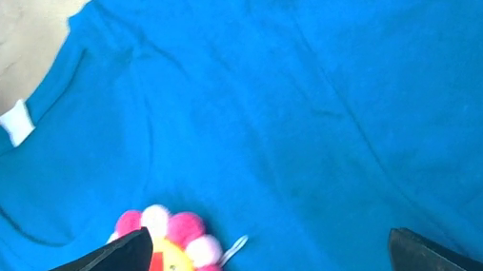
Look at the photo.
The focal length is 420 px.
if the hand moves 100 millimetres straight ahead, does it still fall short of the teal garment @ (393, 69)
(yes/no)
No.
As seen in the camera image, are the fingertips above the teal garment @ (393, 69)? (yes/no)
No.
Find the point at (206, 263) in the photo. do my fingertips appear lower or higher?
Higher.
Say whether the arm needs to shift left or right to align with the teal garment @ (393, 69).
right
